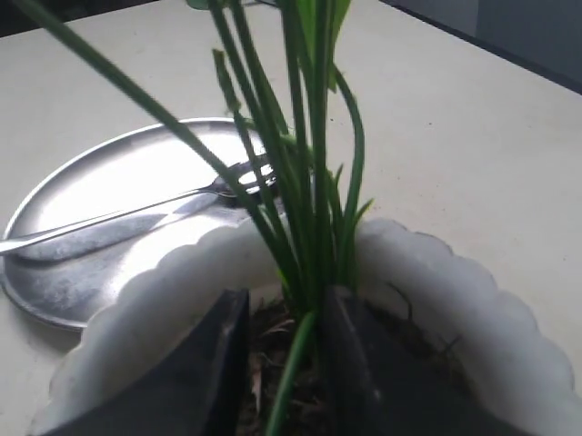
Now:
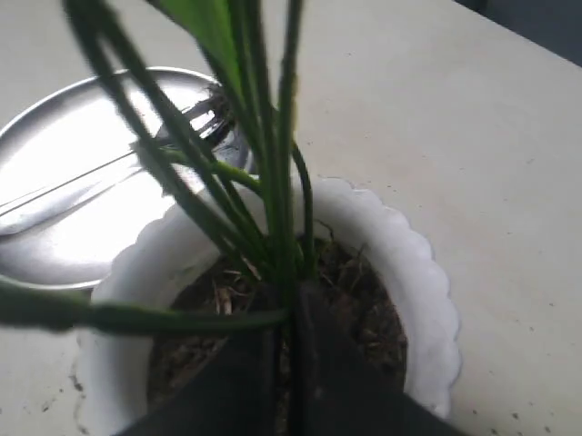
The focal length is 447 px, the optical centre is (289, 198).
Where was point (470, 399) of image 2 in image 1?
out of view
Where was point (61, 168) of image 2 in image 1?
[112, 203]
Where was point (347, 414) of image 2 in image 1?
on the gripper
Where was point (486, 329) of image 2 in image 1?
out of view
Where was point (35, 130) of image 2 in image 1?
[99, 165]
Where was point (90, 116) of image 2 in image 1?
[153, 158]
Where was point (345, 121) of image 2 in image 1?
[418, 189]
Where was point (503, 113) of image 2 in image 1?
out of view
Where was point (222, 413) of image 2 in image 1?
on the gripper
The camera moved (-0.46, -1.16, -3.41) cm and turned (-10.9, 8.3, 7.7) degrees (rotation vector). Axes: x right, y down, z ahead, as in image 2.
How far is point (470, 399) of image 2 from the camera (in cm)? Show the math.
Same point in image 1: out of view, so can't triangulate
Depth by eye ≈ 19.3 cm
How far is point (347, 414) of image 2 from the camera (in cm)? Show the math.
Same point in image 1: it moves with the camera, so can't triangulate
Depth by eye ≈ 6.3 cm
